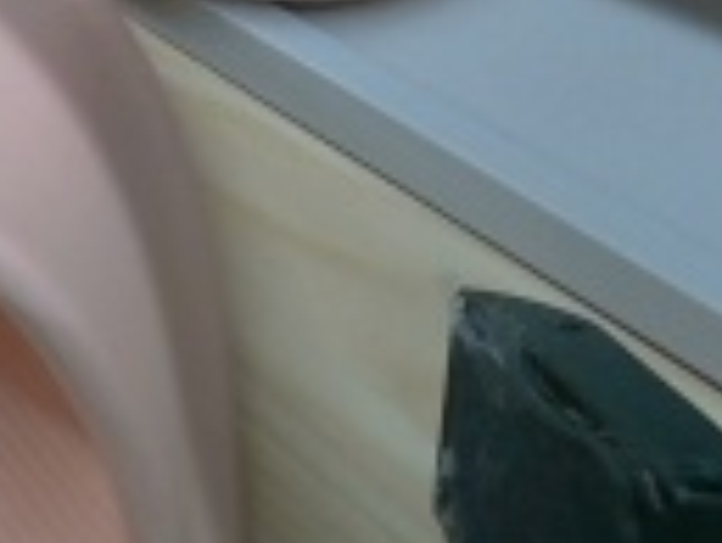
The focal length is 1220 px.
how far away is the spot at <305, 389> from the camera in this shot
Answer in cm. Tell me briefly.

Along the camera's viewing axis, the spot at <305, 389> is 18.0 cm out.

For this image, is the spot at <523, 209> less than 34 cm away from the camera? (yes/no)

Yes

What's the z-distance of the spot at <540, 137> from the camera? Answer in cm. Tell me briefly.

From where the picture was taken, the spot at <540, 137> is about 20.3 cm away.

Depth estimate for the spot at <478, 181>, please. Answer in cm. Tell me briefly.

The camera sees the spot at <478, 181> at a depth of 19.9 cm.

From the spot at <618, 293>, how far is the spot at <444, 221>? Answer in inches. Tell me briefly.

The straight-line distance between the spot at <618, 293> and the spot at <444, 221> is 1.2 in.

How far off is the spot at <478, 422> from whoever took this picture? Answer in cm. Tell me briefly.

The range from the camera to the spot at <478, 422> is 9.8 cm.

